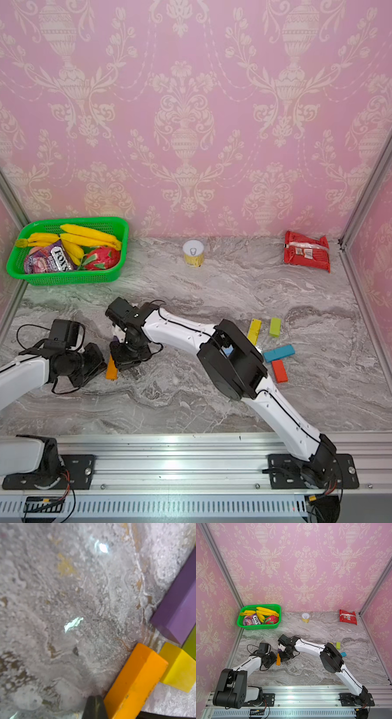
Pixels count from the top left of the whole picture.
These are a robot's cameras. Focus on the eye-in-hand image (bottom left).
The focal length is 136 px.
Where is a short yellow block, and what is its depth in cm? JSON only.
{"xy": [179, 667], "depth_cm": 11.3}
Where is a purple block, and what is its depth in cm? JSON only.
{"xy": [190, 595], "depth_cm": 8.8}
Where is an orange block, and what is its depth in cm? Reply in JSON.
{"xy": [133, 680], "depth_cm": 9.0}
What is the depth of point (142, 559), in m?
0.08
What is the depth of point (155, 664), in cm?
9.4
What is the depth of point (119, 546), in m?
0.07
